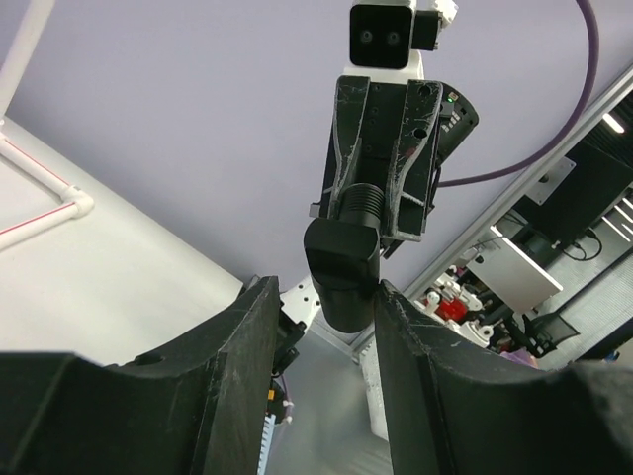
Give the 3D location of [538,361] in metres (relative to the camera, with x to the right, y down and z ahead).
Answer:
(2.411, 1.372, 4.251)

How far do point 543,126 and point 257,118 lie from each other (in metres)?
0.553

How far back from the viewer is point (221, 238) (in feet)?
2.836

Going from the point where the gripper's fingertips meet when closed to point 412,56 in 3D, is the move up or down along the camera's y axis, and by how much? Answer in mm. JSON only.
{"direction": "up", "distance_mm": 144}

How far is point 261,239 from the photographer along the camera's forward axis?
85.9 centimetres

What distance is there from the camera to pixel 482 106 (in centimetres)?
72.7

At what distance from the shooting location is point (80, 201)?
65.0cm

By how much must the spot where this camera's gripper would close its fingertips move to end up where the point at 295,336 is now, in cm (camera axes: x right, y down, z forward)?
(-3.8, 11.8, 39.0)

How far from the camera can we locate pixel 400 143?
21.9 cm

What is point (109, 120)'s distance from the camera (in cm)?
78.6

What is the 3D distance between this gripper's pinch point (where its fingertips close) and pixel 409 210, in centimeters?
11.5

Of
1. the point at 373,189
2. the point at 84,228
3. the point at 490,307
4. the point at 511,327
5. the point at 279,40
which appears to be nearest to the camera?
the point at 373,189

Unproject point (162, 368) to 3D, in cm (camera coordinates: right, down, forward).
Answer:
(-2.6, 2.2, 6.4)

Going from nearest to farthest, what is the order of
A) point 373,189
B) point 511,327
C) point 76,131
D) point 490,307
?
1. point 373,189
2. point 76,131
3. point 490,307
4. point 511,327

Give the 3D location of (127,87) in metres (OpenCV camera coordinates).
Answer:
(-0.387, -0.299, 0.761)

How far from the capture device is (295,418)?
0.639m

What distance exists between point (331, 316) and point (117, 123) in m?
0.801

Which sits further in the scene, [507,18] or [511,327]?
[511,327]

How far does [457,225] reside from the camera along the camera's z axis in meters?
0.828

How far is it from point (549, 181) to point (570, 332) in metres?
4.197

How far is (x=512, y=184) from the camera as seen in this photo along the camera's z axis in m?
0.779

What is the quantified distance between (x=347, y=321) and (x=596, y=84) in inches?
30.97

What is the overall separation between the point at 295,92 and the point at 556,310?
459.6 centimetres

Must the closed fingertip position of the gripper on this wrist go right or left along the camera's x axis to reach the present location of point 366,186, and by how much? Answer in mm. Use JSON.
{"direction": "right", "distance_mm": 20}

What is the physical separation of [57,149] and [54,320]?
0.491 meters

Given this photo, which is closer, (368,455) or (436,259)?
(368,455)

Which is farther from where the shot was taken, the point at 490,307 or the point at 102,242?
the point at 490,307
